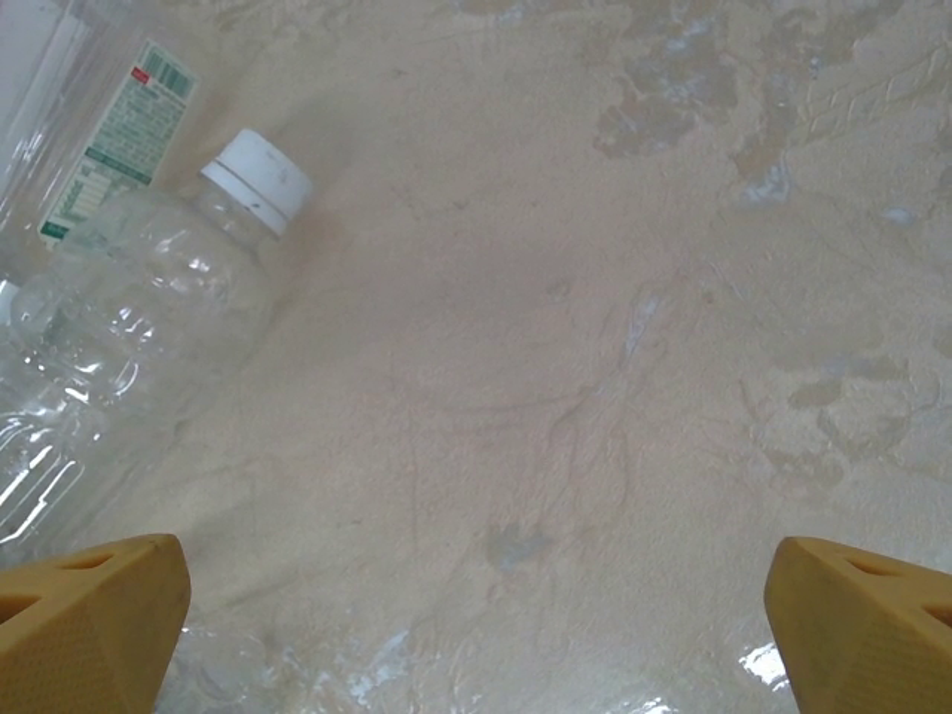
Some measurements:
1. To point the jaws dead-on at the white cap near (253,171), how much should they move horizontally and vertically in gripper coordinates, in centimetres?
Left by 7.1 centimeters and up by 4.1 centimeters
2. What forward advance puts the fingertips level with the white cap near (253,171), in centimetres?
12.0 centimeters
